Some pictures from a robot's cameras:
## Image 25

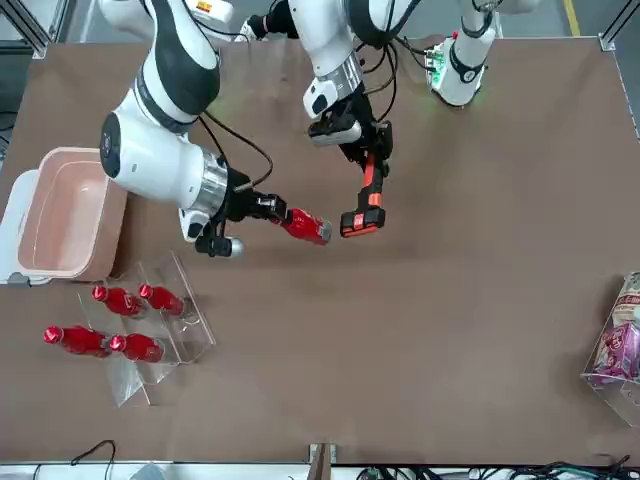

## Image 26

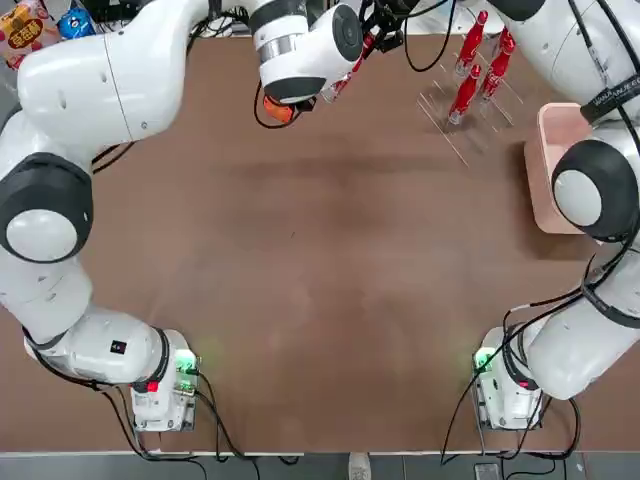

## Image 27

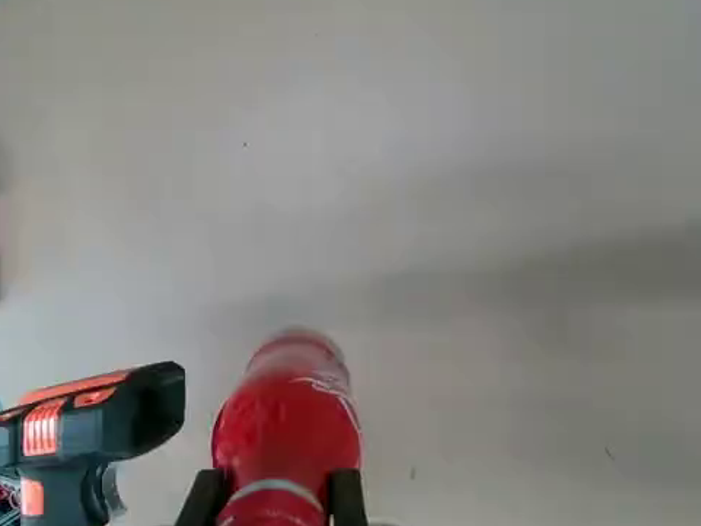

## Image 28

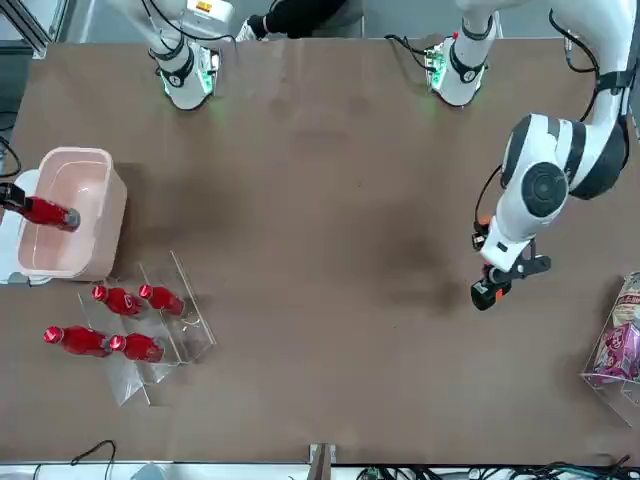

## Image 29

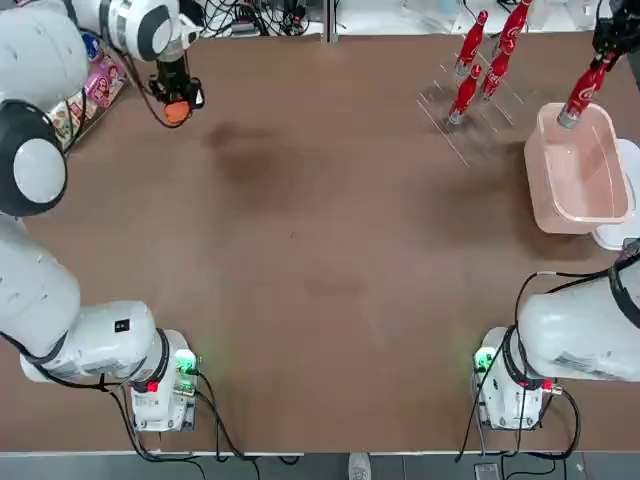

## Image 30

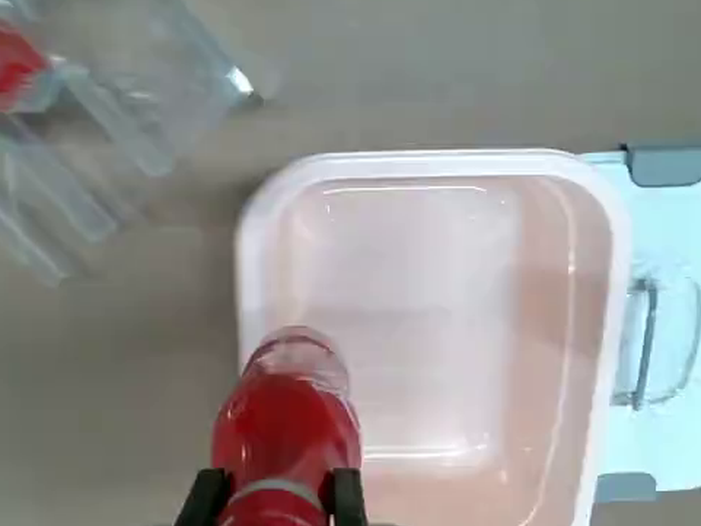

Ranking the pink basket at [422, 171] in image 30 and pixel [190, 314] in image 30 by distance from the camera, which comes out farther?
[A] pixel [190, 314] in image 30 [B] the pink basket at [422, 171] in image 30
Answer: [A] pixel [190, 314] in image 30
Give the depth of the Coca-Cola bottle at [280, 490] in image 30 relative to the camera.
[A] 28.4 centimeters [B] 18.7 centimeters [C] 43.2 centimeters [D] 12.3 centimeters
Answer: [D] 12.3 centimeters
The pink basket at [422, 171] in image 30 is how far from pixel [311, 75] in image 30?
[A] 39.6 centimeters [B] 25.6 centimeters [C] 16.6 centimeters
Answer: [C] 16.6 centimeters
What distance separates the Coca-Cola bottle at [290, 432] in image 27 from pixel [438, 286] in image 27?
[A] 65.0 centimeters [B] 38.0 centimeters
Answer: [B] 38.0 centimeters
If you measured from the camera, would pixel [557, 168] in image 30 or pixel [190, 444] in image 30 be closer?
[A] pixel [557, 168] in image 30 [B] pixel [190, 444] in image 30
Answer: [A] pixel [557, 168] in image 30
